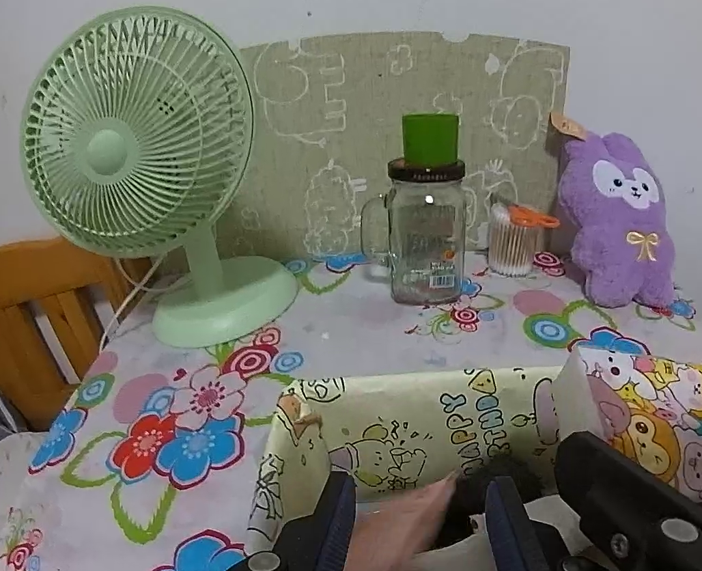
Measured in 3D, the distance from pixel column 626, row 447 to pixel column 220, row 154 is 12.4 in.
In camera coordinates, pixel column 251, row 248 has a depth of 22.2 in.
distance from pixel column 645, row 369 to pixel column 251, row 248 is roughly 20.4 in
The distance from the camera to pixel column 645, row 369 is 3.9 in.
